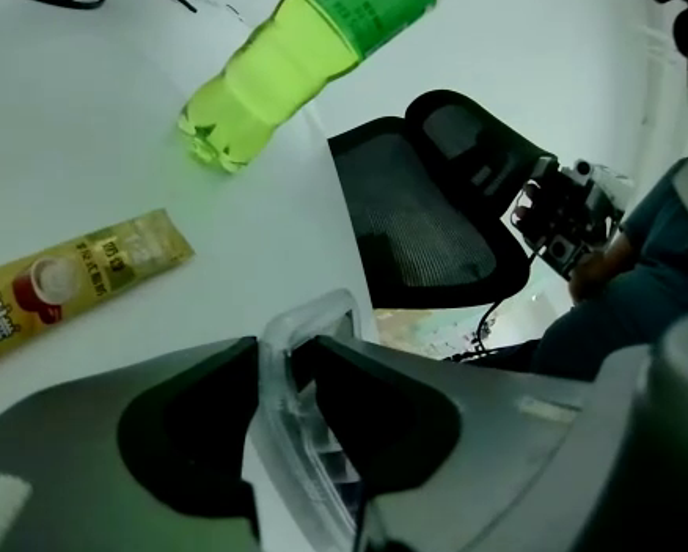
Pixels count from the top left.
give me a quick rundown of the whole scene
A gripper with black fingertips has a clear plastic item between its jaws, above a white table with a green bottle and a yellow-gold packet on it. Past the table edge there's a black mesh chair. On the right, part of a person is visible, with a hand by some dark equipment.
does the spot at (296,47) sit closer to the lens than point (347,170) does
Yep.
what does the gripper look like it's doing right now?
It seems to be holding a clear plastic item between its black fingertips over a white table.
